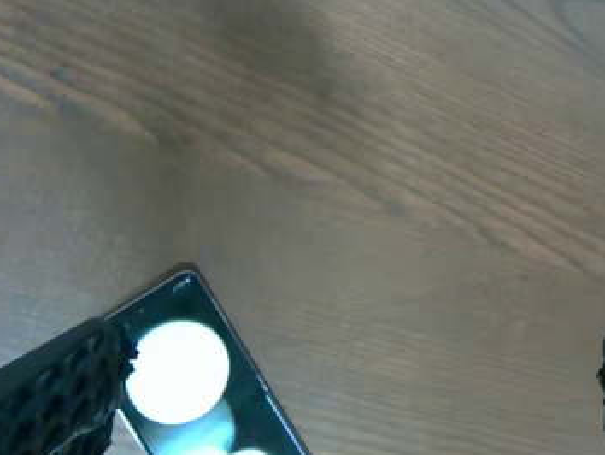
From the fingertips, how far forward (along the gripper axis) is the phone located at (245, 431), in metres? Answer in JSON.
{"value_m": 0.149}
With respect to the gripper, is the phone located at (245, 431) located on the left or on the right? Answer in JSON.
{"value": "left"}
